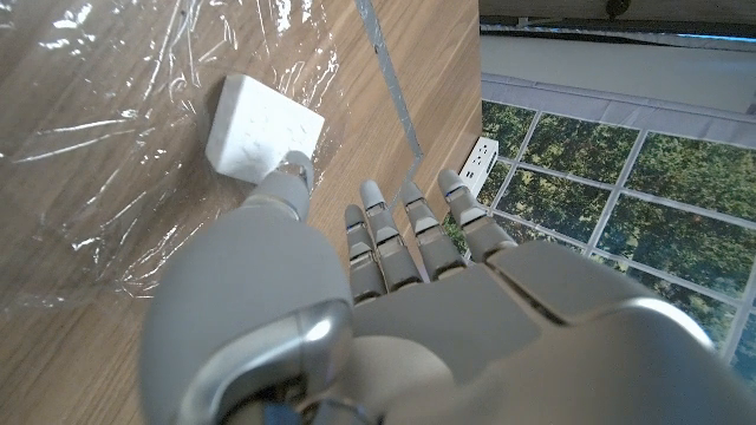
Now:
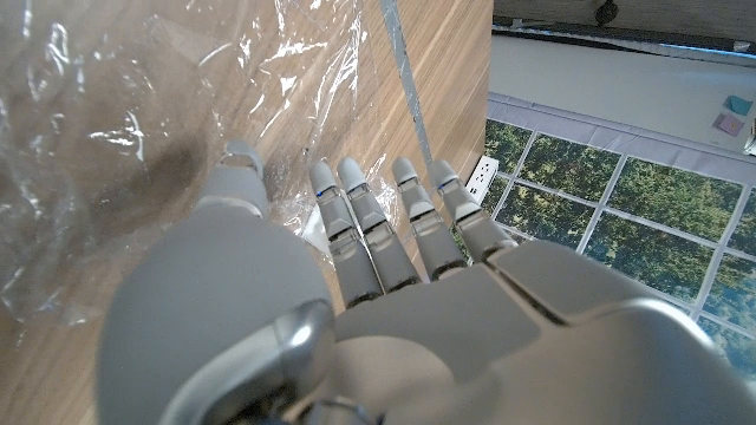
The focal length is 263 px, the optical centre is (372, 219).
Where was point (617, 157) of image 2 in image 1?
[635, 133]
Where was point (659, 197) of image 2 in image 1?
[689, 175]
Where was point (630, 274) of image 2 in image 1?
[656, 265]
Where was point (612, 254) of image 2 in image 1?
[633, 242]
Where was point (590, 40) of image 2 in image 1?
[601, 35]
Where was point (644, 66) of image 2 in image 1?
[662, 59]
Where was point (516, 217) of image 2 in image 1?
[520, 205]
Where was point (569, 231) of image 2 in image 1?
[581, 218]
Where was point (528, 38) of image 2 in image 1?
[535, 37]
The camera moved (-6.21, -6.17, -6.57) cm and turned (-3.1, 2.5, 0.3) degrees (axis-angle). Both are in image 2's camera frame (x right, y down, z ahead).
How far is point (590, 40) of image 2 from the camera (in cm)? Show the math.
In image 1: (601, 35)
Lens distortion: small, but non-square pixels can throw off triangulation
Depth ≈ 141.7 cm
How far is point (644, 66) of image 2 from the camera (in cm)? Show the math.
In image 1: (662, 59)
Lens distortion: small, but non-square pixels can throw off triangulation
Depth ≈ 133.5 cm
